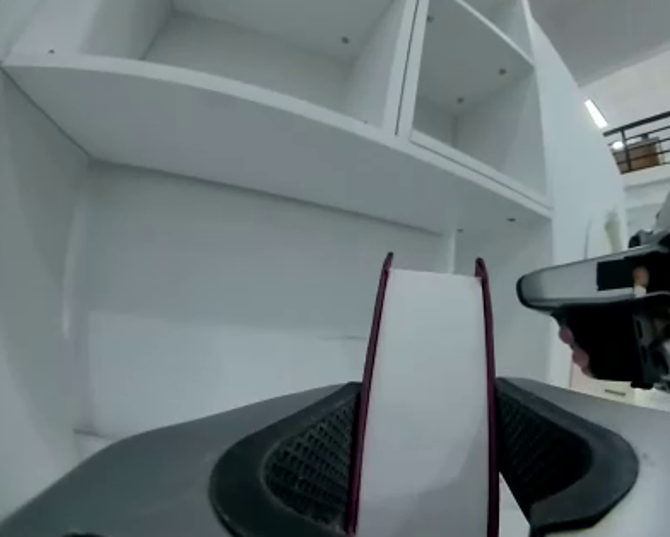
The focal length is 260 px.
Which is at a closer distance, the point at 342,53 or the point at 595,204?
the point at 342,53

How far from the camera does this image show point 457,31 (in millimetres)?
310

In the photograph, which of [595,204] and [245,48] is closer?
[245,48]

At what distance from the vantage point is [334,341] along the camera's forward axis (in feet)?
1.49

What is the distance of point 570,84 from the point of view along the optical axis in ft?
2.72

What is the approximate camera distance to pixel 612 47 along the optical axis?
57.40 inches

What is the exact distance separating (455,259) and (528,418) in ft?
1.69

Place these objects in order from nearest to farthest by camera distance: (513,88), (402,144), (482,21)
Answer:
(402,144)
(482,21)
(513,88)

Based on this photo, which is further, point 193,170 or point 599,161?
point 599,161

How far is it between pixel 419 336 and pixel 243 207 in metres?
0.39

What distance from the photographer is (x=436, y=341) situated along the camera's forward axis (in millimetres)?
89

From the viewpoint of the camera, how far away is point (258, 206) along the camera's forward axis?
0.42m

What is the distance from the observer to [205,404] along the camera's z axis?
392mm

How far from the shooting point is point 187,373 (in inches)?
15.27

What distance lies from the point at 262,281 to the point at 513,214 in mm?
403

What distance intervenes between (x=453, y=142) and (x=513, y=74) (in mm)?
209

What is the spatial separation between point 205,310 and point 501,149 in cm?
58.1

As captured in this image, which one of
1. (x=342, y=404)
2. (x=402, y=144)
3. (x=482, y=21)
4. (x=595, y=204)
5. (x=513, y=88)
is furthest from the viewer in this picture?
(x=595, y=204)

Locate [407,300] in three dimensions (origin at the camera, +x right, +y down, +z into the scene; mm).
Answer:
(28, 13, 98)

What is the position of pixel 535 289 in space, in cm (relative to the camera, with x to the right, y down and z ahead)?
(13.6, 1.7, 14.3)

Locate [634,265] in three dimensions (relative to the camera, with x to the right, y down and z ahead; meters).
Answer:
(0.180, 0.001, 0.090)

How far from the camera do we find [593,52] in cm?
172.5

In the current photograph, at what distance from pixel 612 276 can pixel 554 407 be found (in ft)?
0.41
